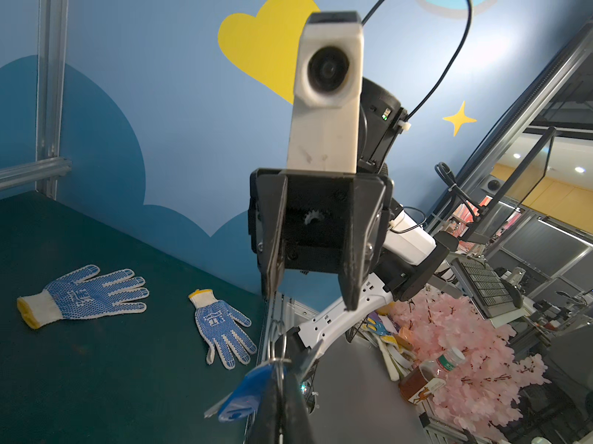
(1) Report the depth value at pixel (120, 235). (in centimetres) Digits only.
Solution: 66.7
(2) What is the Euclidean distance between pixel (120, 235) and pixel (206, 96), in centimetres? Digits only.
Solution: 42.3
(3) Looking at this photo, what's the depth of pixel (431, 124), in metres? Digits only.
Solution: 0.644
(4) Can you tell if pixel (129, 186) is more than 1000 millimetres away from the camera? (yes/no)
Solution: No.
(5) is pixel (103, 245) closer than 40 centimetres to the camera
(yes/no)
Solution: No.
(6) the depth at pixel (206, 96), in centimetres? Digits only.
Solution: 61.5
